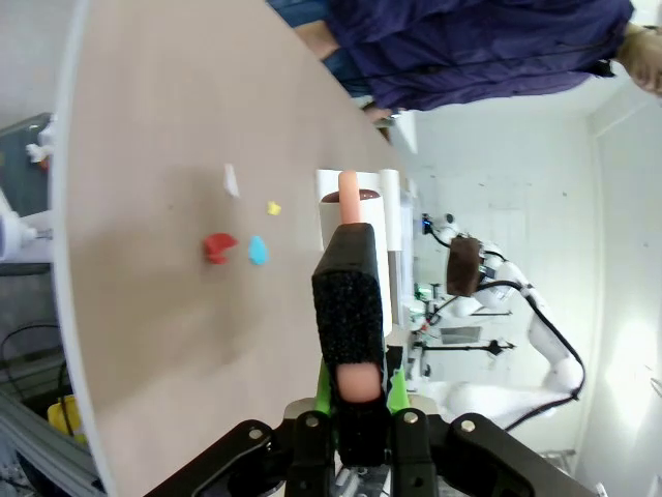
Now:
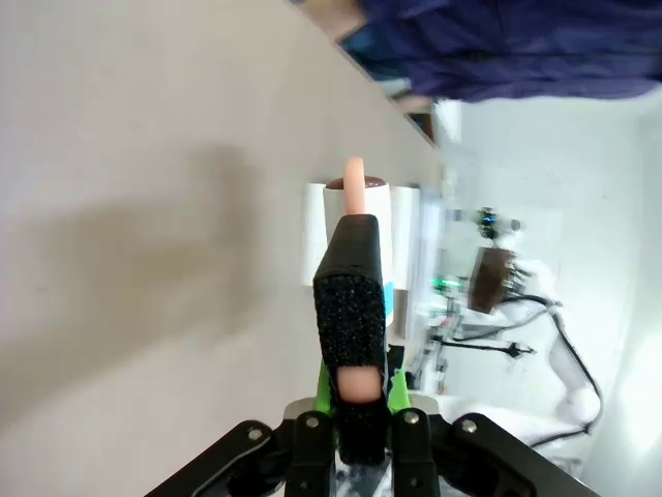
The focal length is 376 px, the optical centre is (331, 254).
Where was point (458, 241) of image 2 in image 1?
[428, 251]
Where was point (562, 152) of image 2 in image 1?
[516, 154]
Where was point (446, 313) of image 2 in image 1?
[425, 316]
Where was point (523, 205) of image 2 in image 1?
[484, 209]
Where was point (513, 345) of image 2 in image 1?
[493, 343]
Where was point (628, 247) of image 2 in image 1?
[591, 235]
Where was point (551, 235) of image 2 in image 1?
[515, 234]
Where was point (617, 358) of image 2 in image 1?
[595, 342]
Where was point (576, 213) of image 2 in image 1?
[536, 210]
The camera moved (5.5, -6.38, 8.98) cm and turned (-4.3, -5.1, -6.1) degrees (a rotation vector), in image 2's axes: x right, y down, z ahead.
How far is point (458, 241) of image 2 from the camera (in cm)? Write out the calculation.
Match in image 1: (428, 251)
Lens distortion: small
Corrected for the turn = (428, 251) rotated by (4.3, 5.1, 6.1) degrees = (466, 235)
Parallax in x = 466 - 458 = 8 px, too small to triangulate
Estimated depth ≈ 349.0 cm
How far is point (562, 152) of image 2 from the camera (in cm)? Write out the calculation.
Match in image 1: (516, 154)
Lens distortion: too large to triangulate
Estimated depth ≈ 333.8 cm
